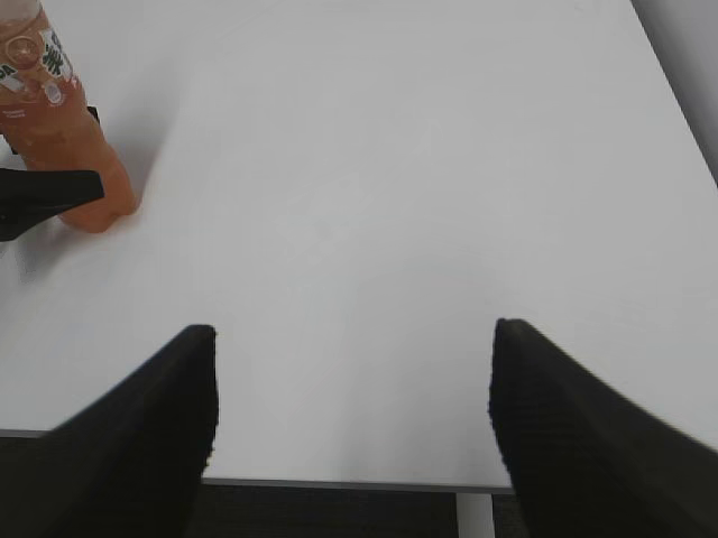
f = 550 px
What's the depth of pixel (150,191) in this frame?
(1) 0.311 meters (2) 0.466 meters (3) 0.208 meters
Answer:
(2) 0.466 meters
Which one is more in the foreground, pixel (138,57) or pixel (359,450)?
(1) pixel (359,450) (2) pixel (138,57)
Answer:
(1) pixel (359,450)
Identify whichever of pixel (362,270) and pixel (185,93) lies farther from the camera.
(1) pixel (185,93) (2) pixel (362,270)
Answer:
(1) pixel (185,93)
Let me know the depth of pixel (475,20).
(1) 0.109 meters (2) 0.193 meters (3) 0.341 meters (4) 0.603 meters
Answer:
(4) 0.603 meters
Compute the norm of the vector from pixel (150,191) to pixel (475,20).
(1) 0.386 meters (2) 1.813 meters (3) 0.178 meters (4) 0.837 meters
Answer:
(1) 0.386 meters
Estimate depth: pixel (419,151).
(1) 2.023 meters (2) 0.488 meters (3) 0.994 meters (4) 0.240 meters
Answer:
(2) 0.488 meters
Can you estimate how far pixel (359,450) is from pixel (419,151)?
(1) 0.527 meters (2) 0.262 meters (3) 0.065 meters (4) 0.130 meters
Answer:
(2) 0.262 meters
